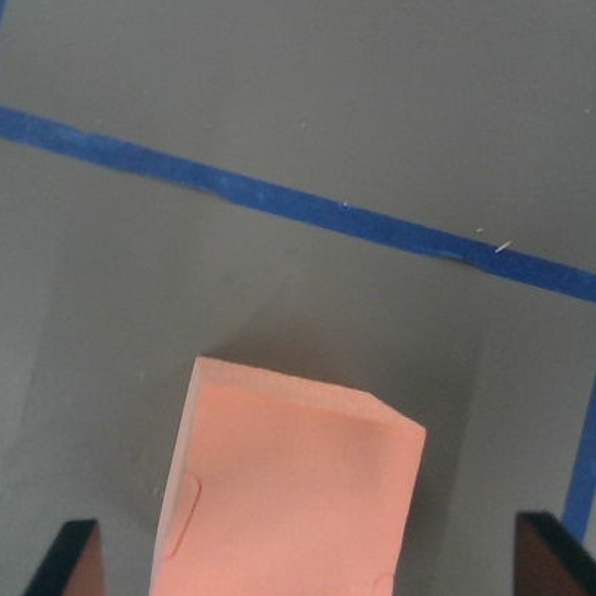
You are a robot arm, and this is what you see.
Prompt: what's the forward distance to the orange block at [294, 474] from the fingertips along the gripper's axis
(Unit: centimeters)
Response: roughly 0.8 centimeters

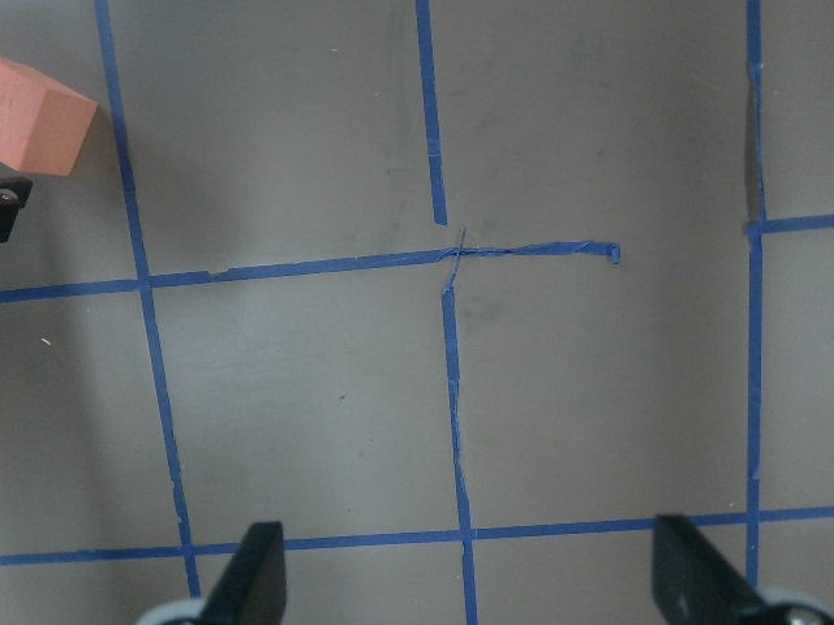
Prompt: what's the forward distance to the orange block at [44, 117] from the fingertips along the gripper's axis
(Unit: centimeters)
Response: roughly 27.8 centimeters

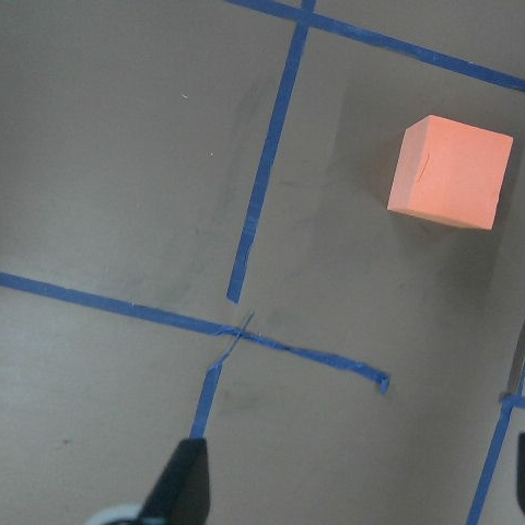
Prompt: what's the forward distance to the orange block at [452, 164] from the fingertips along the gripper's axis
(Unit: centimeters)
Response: roughly 18.0 centimeters

